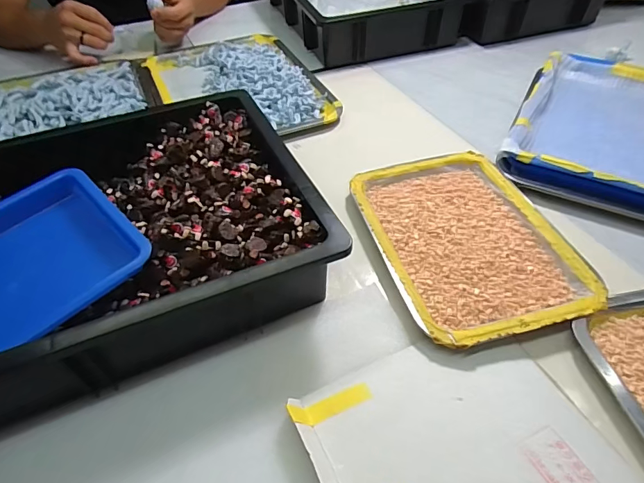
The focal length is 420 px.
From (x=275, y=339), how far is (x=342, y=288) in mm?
87

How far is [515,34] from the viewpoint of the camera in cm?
83.7

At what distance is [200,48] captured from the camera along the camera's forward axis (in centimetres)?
83.3

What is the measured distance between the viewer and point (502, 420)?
0.335 metres

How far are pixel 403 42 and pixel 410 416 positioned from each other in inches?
26.98

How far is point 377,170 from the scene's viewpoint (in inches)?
21.49

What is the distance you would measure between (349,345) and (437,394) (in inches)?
3.34

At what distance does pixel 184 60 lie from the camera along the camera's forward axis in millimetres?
822

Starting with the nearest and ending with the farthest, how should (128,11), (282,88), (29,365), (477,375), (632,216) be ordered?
(29,365)
(477,375)
(632,216)
(282,88)
(128,11)

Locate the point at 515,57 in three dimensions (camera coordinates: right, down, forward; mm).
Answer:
(357, -340, 781)

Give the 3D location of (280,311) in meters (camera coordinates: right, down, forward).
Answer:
(-0.039, 0.066, 0.395)

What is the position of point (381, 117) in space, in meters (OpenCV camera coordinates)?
(0.095, -0.198, 0.676)

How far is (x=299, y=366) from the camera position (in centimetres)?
36.8

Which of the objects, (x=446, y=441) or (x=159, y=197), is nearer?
(x=446, y=441)

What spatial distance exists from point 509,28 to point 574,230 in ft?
1.748

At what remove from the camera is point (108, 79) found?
29.83 inches

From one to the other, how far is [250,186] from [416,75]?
0.458m

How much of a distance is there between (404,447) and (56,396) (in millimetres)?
272

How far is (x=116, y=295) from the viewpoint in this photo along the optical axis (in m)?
0.392

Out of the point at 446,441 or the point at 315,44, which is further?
the point at 315,44

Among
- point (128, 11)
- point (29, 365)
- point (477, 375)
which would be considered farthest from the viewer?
point (128, 11)

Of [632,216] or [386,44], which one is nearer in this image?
[632,216]

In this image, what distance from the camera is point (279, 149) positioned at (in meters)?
0.453
